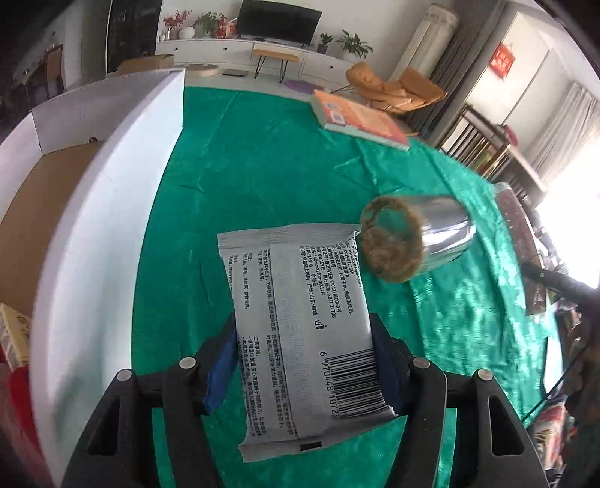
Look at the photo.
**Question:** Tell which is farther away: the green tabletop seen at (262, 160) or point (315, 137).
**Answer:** Point (315, 137)

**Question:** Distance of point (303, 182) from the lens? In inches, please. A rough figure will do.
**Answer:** 11 inches

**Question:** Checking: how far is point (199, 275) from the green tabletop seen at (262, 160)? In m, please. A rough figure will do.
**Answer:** 0.18 metres

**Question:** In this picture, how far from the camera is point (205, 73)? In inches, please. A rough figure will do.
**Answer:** 64 inches

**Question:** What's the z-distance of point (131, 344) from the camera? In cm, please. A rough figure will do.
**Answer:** 15 centimetres

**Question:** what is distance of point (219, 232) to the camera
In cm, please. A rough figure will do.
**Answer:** 21 centimetres

